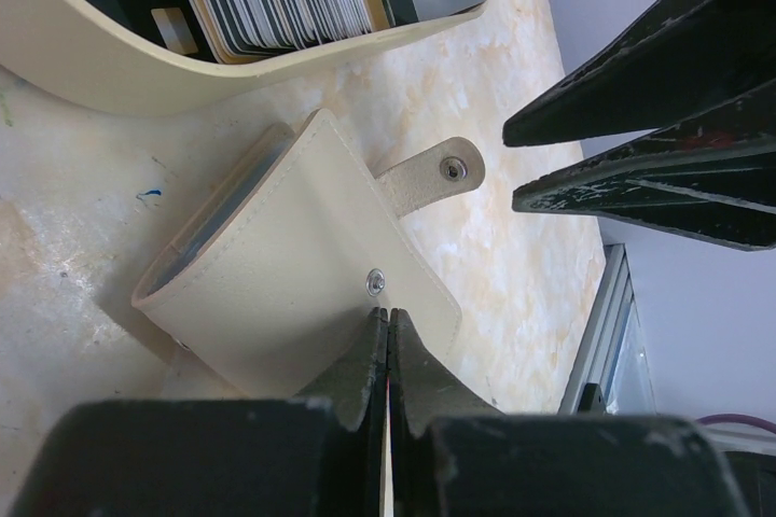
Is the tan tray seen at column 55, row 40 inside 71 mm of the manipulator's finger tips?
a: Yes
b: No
b
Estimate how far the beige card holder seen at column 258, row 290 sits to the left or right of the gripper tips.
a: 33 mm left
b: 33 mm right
a
